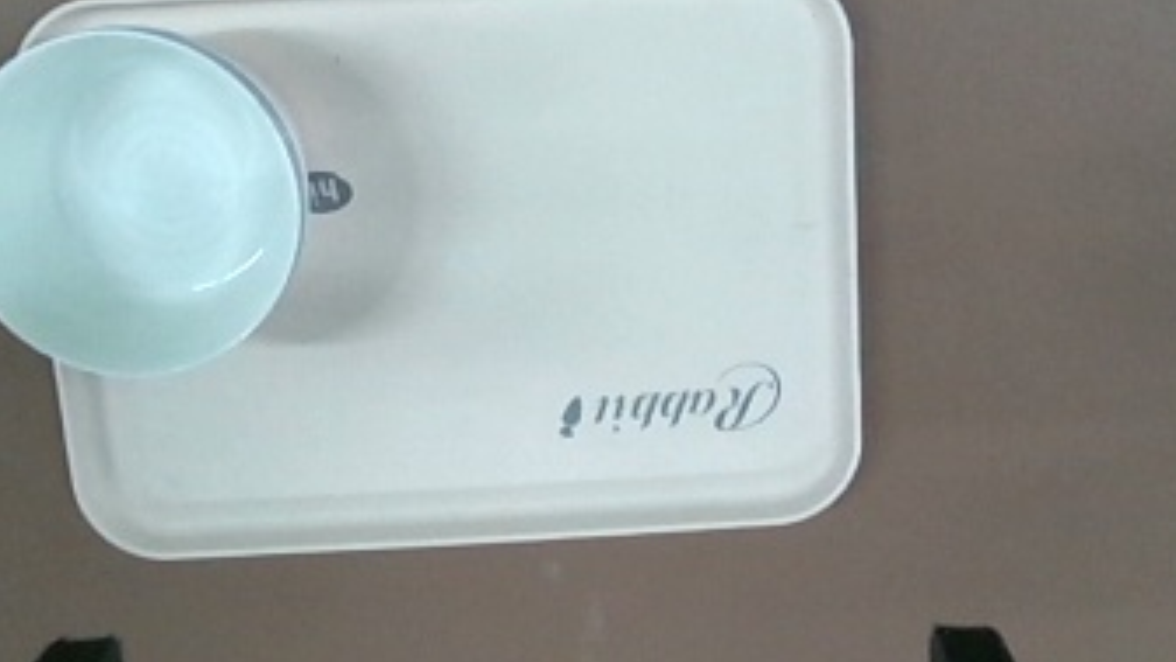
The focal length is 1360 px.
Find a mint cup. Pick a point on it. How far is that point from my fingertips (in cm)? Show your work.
Where the fingertips would meet: at (534, 658), depth ≈ 16.4 cm
Mint cup: at (124, 183), depth ≈ 49.6 cm
Forward = object depth − fingertip depth = 49.6 − 16.4 = 33.2 cm
Right of the fingertips ≈ -17.1 cm
Down from the fingertips ≈ -4.8 cm
Total distance = √(forward² + right² + down²) = √(33.2² + (-17.1)² + (-4.8)²) = 37.7 cm
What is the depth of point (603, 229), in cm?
51.6
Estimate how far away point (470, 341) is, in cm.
52.5
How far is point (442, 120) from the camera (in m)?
0.508
